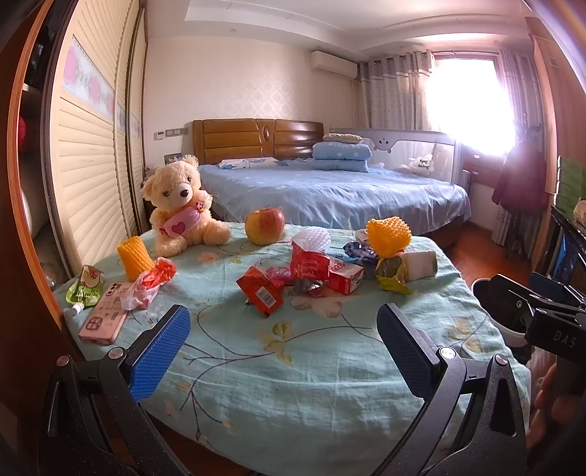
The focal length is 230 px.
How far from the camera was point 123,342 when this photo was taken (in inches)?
9.04

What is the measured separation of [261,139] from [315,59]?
4.983 ft

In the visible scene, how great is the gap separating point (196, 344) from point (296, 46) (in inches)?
140.27

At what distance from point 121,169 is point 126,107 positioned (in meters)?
0.546

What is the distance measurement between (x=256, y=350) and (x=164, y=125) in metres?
2.602

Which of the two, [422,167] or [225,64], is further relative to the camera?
[225,64]

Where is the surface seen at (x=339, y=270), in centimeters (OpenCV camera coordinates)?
(9.3, 4.8, 35.9)

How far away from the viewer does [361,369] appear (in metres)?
0.208

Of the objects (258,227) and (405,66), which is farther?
(405,66)

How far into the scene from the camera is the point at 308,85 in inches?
103.79

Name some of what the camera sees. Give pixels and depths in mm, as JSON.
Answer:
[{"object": "gold foil wrapper", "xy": [391, 275], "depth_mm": 323}, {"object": "apple", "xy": [264, 226], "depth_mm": 489}, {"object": "white crumpled packet", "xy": [419, 264], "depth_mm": 349}, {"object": "flowered tablecloth", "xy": [293, 370], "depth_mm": 216}, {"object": "red pouch", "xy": [308, 264], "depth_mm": 327}]

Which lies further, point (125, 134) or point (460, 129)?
point (460, 129)

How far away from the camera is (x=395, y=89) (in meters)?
2.360

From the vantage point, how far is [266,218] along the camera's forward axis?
0.490m

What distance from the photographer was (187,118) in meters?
2.119

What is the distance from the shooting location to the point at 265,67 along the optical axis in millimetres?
2292

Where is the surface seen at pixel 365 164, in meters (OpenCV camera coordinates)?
(0.751, -0.686, 1.856)

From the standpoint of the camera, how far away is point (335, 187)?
2.753ft
